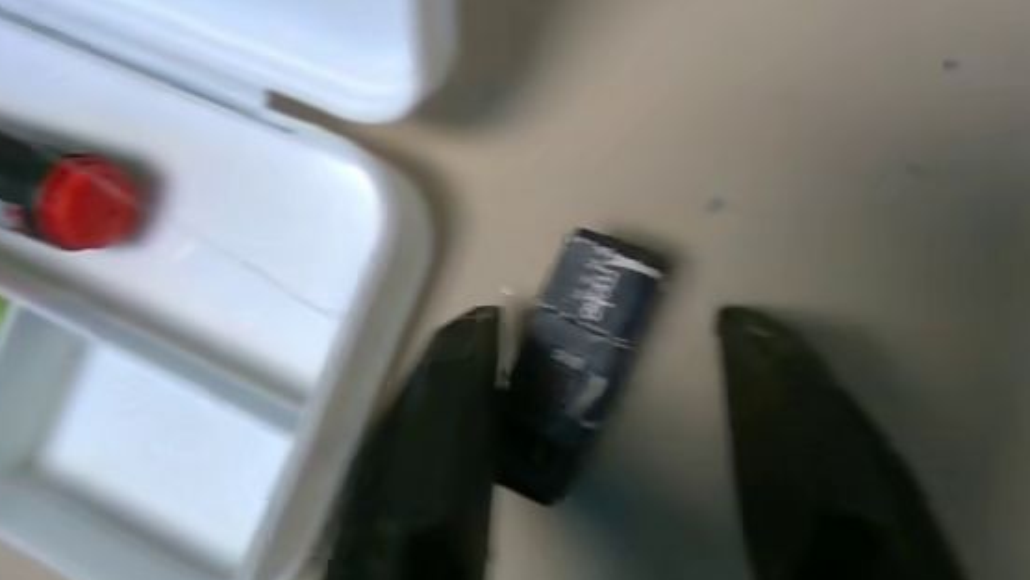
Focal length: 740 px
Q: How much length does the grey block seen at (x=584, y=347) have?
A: ~4.3 cm
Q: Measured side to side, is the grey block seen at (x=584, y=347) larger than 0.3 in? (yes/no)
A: yes
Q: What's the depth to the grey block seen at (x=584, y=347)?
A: ~11.3 cm
